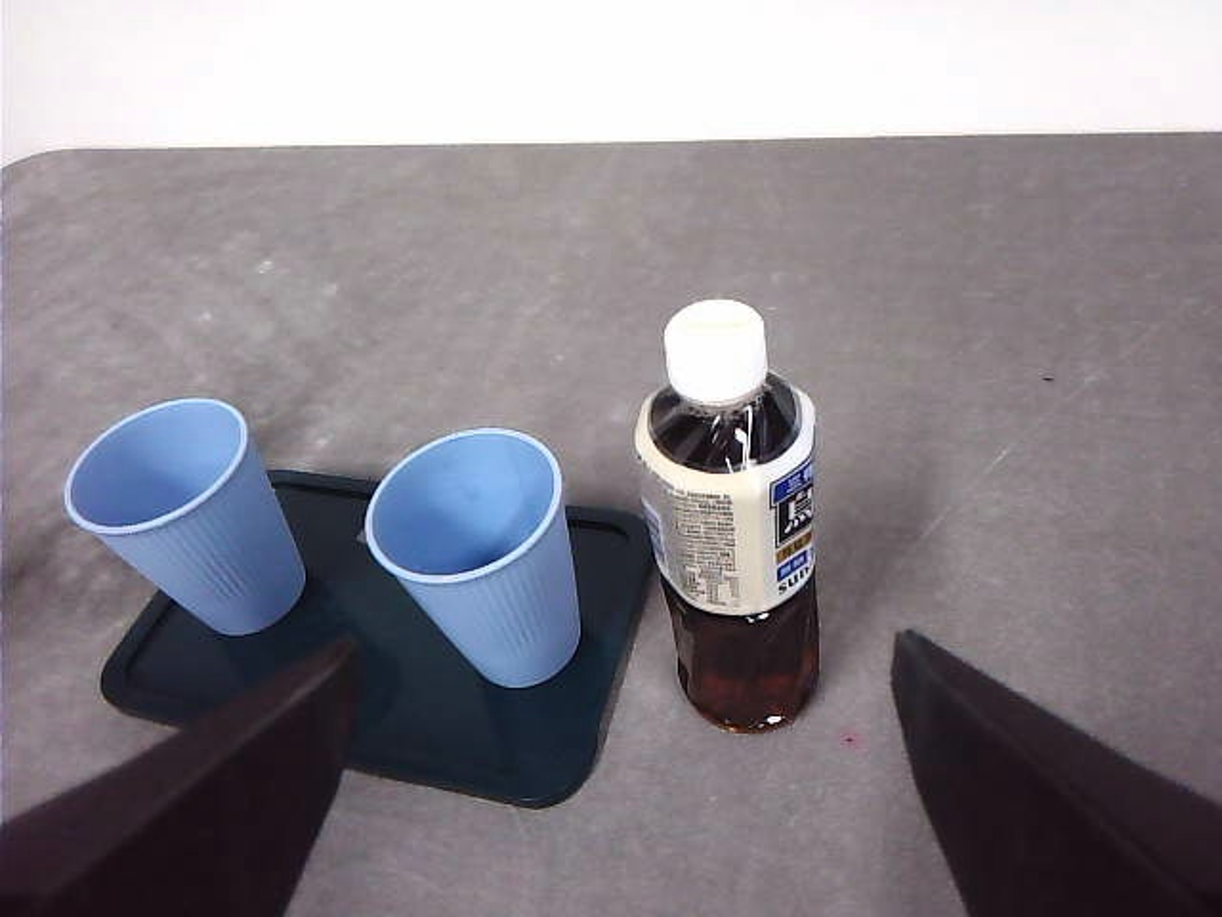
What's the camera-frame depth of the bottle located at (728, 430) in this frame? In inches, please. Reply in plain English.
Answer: Seen from the camera, the bottle located at (728, 430) lies at a depth of 10.4 in.
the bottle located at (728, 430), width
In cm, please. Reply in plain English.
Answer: In reality, the bottle located at (728, 430) is 5.6 cm wide.
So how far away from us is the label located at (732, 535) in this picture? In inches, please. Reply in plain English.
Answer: The distance between the lens and the label located at (732, 535) is 11.1 in.
